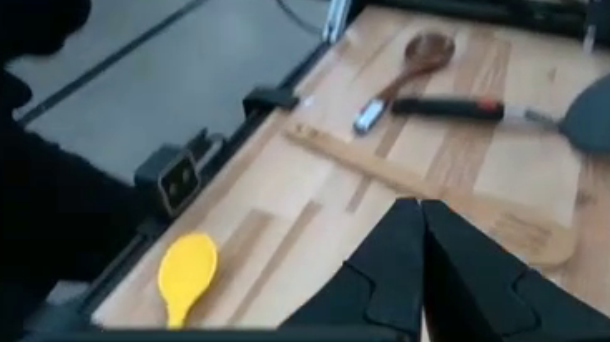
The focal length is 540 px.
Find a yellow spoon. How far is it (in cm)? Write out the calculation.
Pixel: (190, 261)
Opposite edges: (168, 307), (204, 234)
Span in pixels = sqrt((204 - 168)^2 + (307 - 234)^2) = 81 px
Actual span: about 6.4 cm
Depth = focal length * actual span / span in pixels = 540 * 6.4 / 81 = 42.7 cm
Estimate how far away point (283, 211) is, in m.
0.48
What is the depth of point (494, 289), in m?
0.07
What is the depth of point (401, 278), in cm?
7.1
